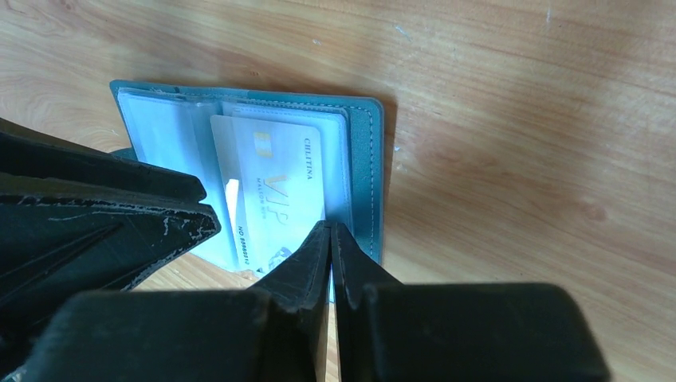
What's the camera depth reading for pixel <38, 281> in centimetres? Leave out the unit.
10.7
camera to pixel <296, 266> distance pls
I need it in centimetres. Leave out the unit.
9.3
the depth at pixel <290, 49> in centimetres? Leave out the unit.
13.4
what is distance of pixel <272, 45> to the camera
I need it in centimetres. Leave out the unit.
13.8
